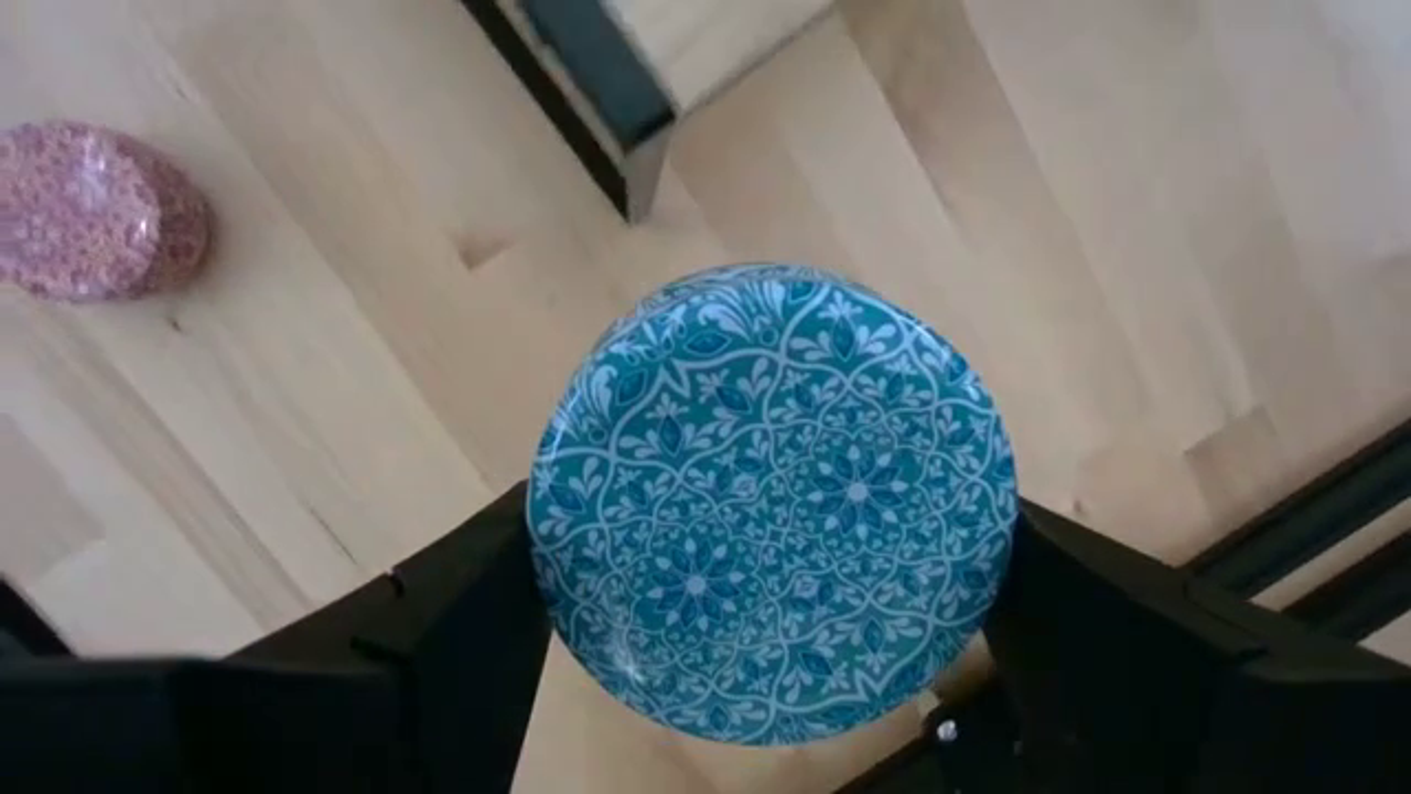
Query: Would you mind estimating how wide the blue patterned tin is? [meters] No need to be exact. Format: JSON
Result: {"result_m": 0.06}
